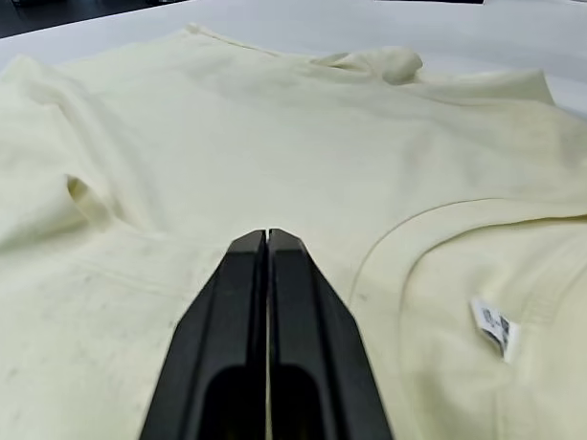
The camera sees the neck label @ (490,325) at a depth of 117 millimetres.
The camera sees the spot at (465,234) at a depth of 150 millimetres.
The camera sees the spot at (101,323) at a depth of 116 millimetres.
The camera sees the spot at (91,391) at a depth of 98 millimetres.
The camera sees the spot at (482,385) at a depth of 102 millimetres.
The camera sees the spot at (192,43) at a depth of 397 millimetres.
